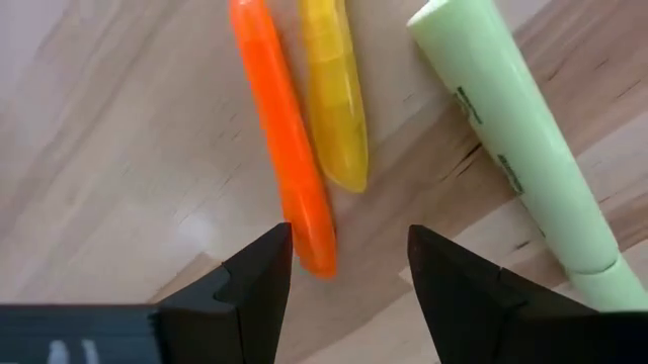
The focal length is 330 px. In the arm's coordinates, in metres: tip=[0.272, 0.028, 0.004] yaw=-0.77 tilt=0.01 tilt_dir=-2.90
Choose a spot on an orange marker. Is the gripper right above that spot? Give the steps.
Orange marker: pixel (307, 212)
Spot straight below the gripper: (355, 231)
Offset right in the image ~ -0.016 m
Offset up in the image ~ 0.012 m
Image right, in the arm's axes = (cos(yaw), sin(yaw)) = (cos(-0.77), sin(-0.77)) = (0.718, -0.696)
Image up, in the arm's axes = (-sin(yaw), cos(yaw)) = (0.696, 0.718)
Move = offset right * image right + offset up * image up = -0.016 * (0.718, -0.696) + 0.012 * (0.696, 0.718) = (-0.003, 0.020) m
Target = tip + move = (0.272, 0.028) + (-0.003, 0.020) = (0.269, 0.048) m
Length of the move = sqrt((-0.003)**2 + 0.020**2) = 0.02022 m
Lined up (within 0.02 m)? 0.02022 >= 0.02, so no
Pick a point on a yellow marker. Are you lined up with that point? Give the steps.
Yellow marker: pixel (336, 112)
Spot straight below the gripper: (355, 231)
Offset right in the image ~ -0.007 m
Offset up in the image ~ 0.043 m
Image right, in the arm's axes = (cos(yaw), sin(yaw)) = (cos(-0.77), sin(-0.77)) = (0.718, -0.696)
Image up, in the arm's axes = (-sin(yaw), cos(yaw)) = (0.696, 0.718)
Move = offset right * image right + offset up * image up = -0.007 * (0.718, -0.696) + 0.043 * (0.696, 0.718) = (0.025, 0.036) m
Target = tip + move = (0.272, 0.028) + (0.025, 0.036) = (0.297, 0.064) m
Length of the move = sqrt(0.025**2 + 0.036**2) = 0.044 m
Lined up (within 0.02 m)? 0.044 >= 0.02, so no
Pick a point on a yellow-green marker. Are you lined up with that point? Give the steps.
Yellow-green marker: pixel (458, 26)
Spot straight below the gripper: (355, 231)
Offset right in the image ~ 0.021 m
Offset up in the image ~ 0.065 m
Image right, in the arm's axes = (cos(yaw), sin(yaw)) = (cos(-0.77), sin(-0.77)) = (0.718, -0.696)
Image up, in the arm's axes = (-sin(yaw), cos(yaw)) = (0.696, 0.718)
Move = offset right * image right + offset up * image up = 0.021 * (0.718, -0.696) + 0.065 * (0.696, 0.718) = (0.060, 0.032) m
Target = tip + move = (0.272, 0.028) + (0.060, 0.032) = (0.332, 0.060) m
Length of the move = sqrt(0.060**2 + 0.032**2) = 0.068 m
Lined up (within 0.02 m)? 0.068 >= 0.02, so no
